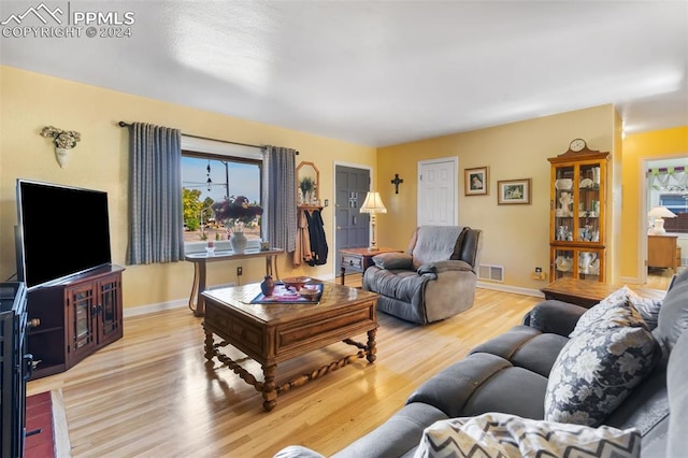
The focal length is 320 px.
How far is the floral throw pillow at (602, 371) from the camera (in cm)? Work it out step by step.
Endpoints: (637, 327), (548, 421)
Real span ≈ 35.0 cm
Span in pixels = sqrt((637 - 548)^2 + (421 - 327)^2) = 129 px
Distance from the camera = focal length * real span / span in pixels = 320 * 35.0 / 129 = 86.8 cm
